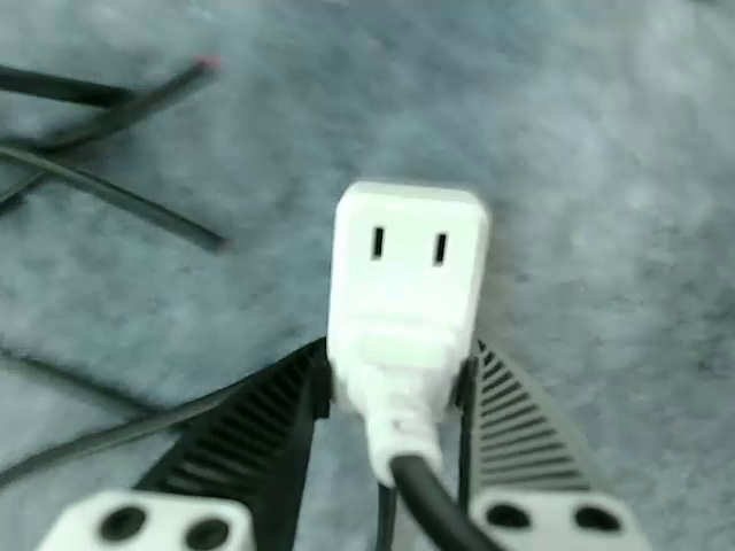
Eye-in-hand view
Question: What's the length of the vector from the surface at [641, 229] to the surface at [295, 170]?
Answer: Roughly 3.0 inches.

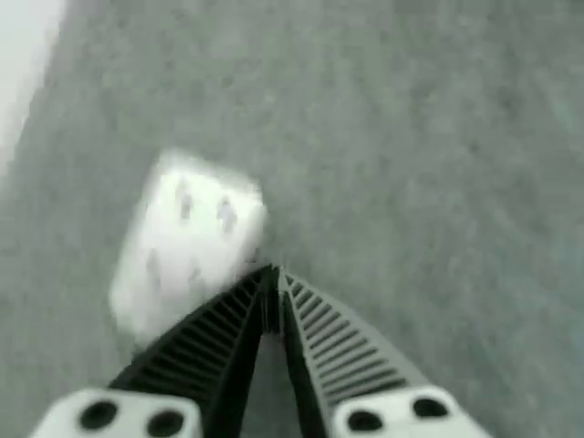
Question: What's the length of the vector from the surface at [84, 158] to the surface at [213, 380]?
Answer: Roughly 4.3 inches.

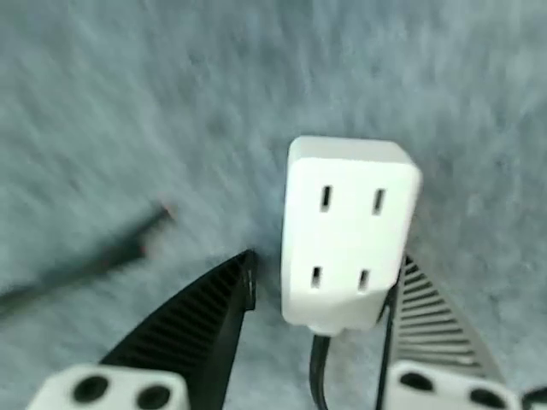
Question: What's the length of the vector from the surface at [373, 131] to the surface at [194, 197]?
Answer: Roughly 2.1 inches.

